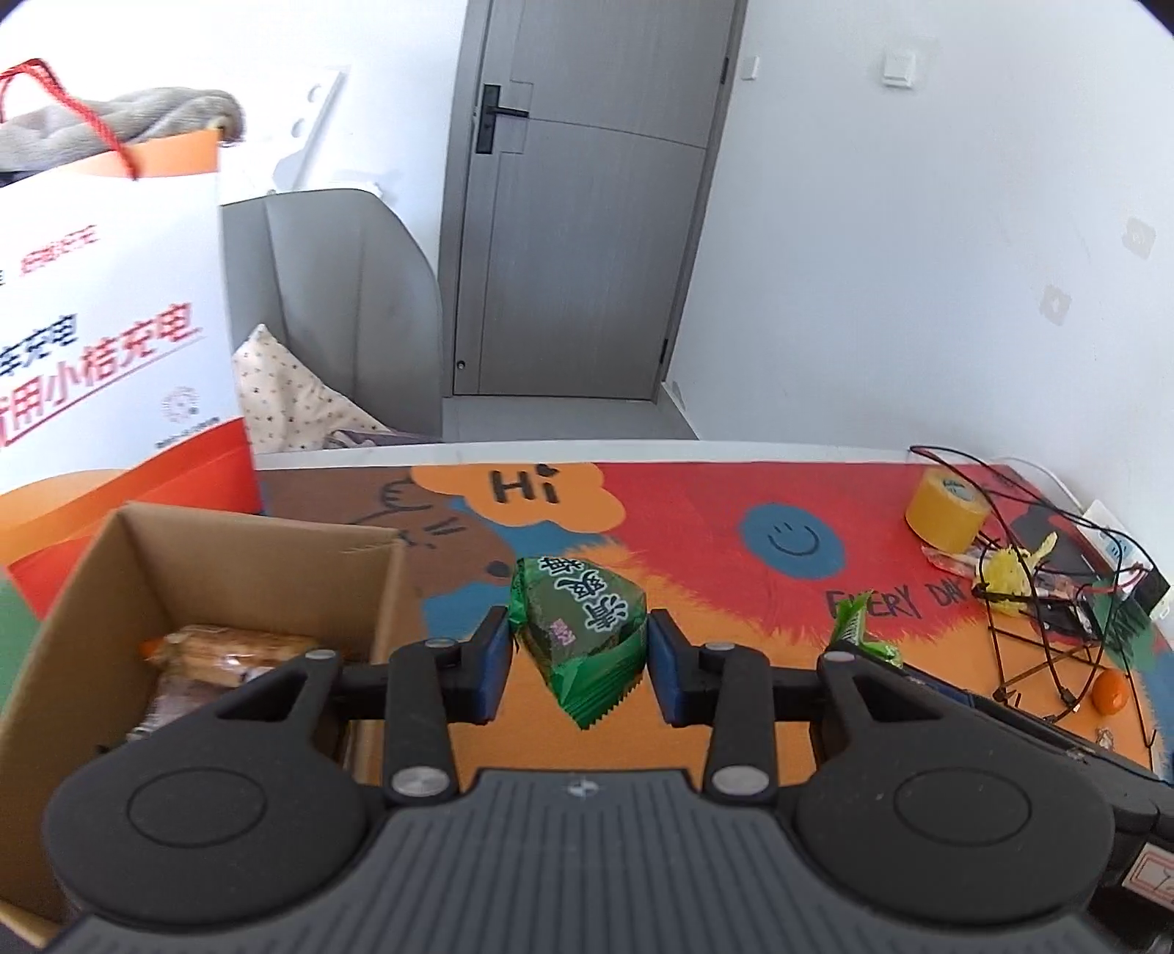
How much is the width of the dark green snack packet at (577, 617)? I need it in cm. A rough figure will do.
3 centimeters
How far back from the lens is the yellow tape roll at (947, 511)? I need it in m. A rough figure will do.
0.42 meters
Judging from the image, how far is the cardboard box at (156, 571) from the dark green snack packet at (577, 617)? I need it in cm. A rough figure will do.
23 centimeters
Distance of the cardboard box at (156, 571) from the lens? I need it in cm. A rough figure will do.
21 centimeters
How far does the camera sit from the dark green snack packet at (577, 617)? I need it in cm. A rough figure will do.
13 centimeters
